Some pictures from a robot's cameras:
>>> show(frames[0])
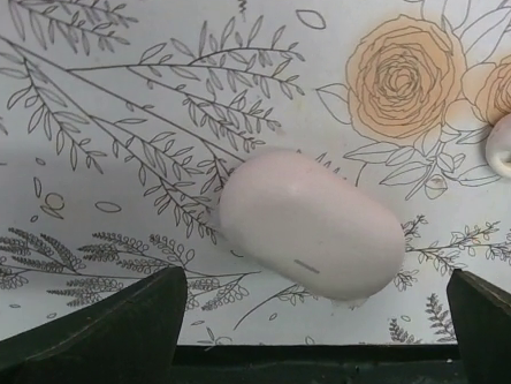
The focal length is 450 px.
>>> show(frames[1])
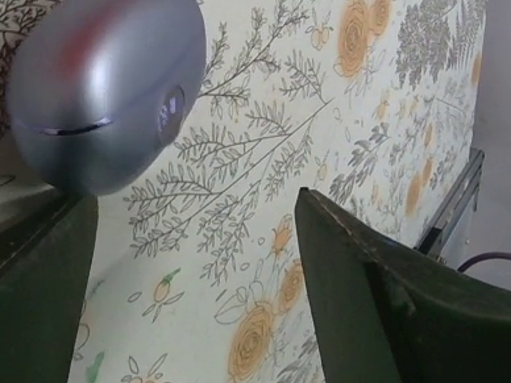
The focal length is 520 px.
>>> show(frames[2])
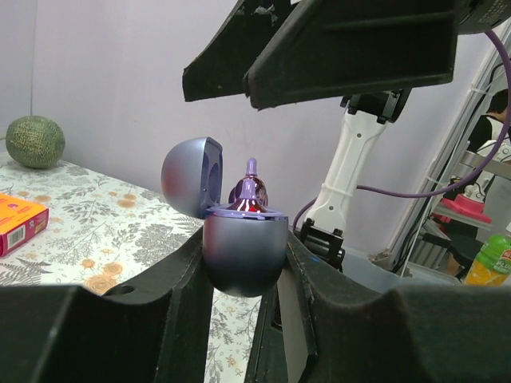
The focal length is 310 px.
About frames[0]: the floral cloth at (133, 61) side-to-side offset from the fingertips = left: 5.4cm
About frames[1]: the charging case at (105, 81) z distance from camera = 10.7cm
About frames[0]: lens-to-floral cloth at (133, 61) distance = 13.1cm
